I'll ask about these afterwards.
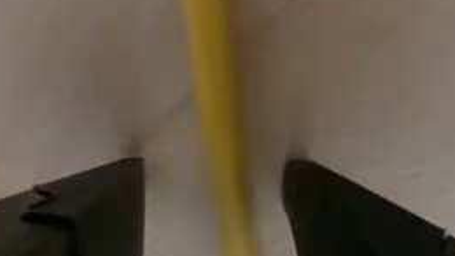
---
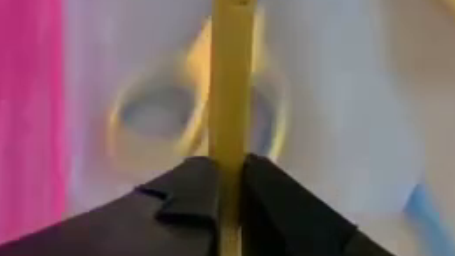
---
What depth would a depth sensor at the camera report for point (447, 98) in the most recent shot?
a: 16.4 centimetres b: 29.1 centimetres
b
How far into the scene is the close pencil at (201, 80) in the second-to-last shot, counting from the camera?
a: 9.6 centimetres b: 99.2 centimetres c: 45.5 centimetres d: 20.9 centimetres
a
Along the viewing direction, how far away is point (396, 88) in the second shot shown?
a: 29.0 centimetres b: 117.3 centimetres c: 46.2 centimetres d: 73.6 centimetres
a
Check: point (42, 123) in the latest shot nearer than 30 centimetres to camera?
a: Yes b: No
a
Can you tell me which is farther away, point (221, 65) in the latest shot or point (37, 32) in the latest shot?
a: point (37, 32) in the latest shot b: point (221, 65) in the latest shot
a
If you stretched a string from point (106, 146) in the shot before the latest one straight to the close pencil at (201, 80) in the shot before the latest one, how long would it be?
2.2 centimetres.
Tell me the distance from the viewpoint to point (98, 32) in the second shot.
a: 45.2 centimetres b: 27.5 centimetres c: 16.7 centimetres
b
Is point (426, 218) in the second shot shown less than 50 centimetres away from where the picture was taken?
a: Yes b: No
a
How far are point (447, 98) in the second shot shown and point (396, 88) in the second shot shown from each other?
2.5 centimetres.
